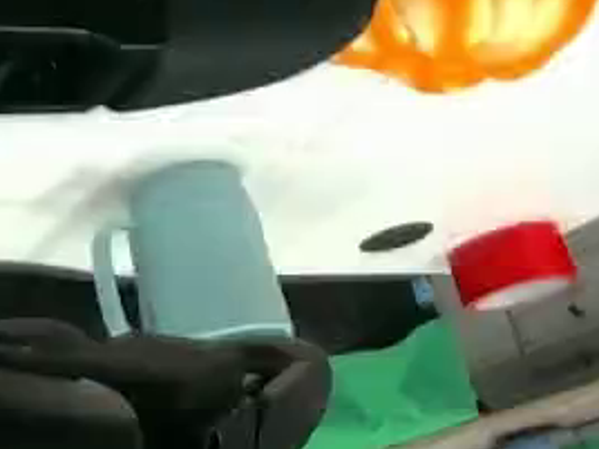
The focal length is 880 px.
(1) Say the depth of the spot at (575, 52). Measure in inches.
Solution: 18.0 inches
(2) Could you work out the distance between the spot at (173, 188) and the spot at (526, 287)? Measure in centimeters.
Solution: 37.7 centimeters
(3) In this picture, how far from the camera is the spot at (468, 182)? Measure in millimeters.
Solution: 602 millimeters
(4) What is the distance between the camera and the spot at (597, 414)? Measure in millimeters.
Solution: 1997 millimeters
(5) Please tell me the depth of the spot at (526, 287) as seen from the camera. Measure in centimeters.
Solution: 73.9 centimeters
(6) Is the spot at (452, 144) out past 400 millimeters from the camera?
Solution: Yes
